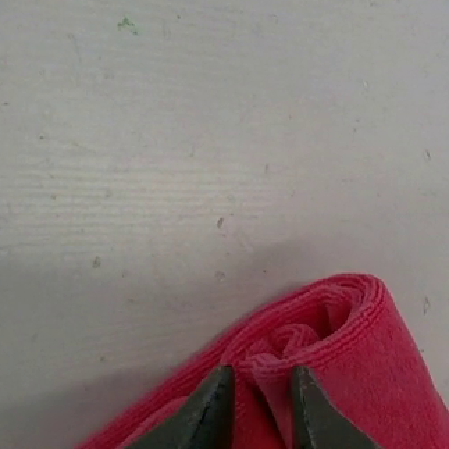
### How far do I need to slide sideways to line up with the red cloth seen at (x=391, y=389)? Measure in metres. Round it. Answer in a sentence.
The TCP must translate sideways to align with the red cloth seen at (x=391, y=389), by 0.04 metres right.

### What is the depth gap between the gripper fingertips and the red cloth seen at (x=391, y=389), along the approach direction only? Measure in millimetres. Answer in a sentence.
The remaining forward travel before the fingers are even with the red cloth seen at (x=391, y=389) is 10 millimetres.

